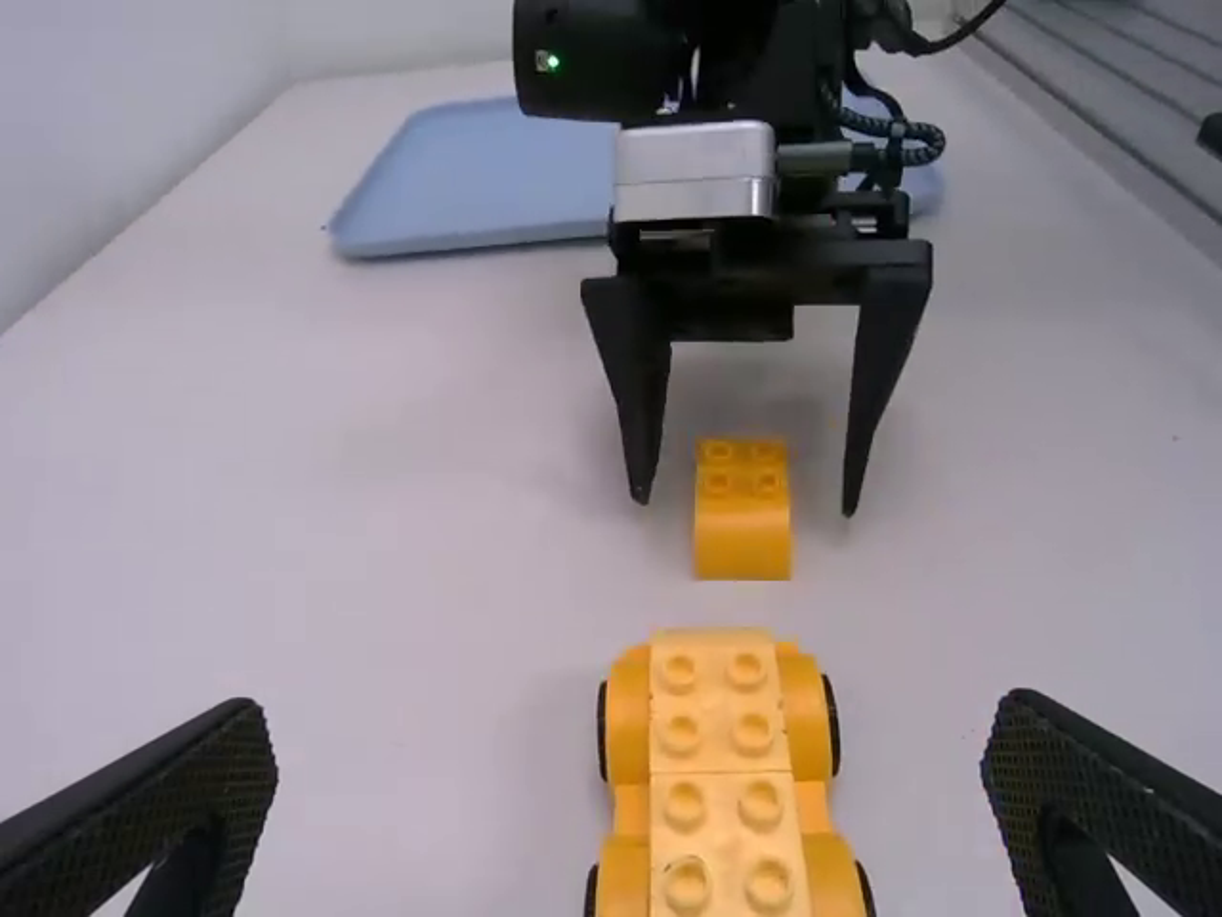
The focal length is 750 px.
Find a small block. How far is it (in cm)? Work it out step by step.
Location: (739, 511)
Opposite edges: (743, 438), (743, 579)
Apparent size = 579 - 438 = 141 px
Real size ≈ 5.0 cm
Depth = focal length × real size / apparent size = 750 × 5.0 / 141 = 26.6 cm
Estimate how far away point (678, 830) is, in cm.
15.5
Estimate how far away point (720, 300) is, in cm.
26.7
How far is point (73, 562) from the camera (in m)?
0.286
